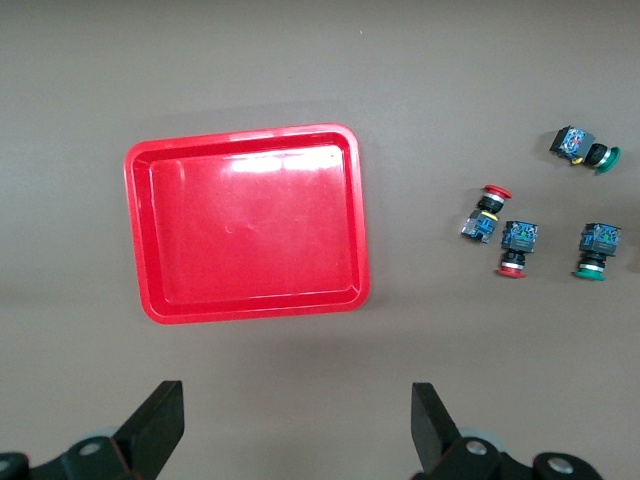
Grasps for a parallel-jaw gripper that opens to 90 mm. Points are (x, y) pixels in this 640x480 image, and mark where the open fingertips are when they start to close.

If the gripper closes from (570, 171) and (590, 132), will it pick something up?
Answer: Yes

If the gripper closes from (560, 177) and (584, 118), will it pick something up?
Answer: Yes

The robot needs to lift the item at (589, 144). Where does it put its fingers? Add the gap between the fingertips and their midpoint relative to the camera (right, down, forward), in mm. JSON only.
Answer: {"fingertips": [[559, 171], [590, 125]], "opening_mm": 74, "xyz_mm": [351, -133, 537]}

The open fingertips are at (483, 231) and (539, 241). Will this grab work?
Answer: No

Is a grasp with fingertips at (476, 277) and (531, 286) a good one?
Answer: No

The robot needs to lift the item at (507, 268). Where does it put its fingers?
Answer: [[511, 279], [515, 217]]

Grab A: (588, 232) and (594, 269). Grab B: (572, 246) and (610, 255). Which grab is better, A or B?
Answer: B

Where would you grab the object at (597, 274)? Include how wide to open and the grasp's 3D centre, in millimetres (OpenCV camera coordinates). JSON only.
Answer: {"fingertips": [[585, 281], [598, 220]], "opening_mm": 90, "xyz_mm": [386, 10, 551]}

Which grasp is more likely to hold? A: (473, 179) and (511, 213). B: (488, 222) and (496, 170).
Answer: A

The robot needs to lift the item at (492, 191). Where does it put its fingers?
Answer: [[467, 204], [500, 221]]

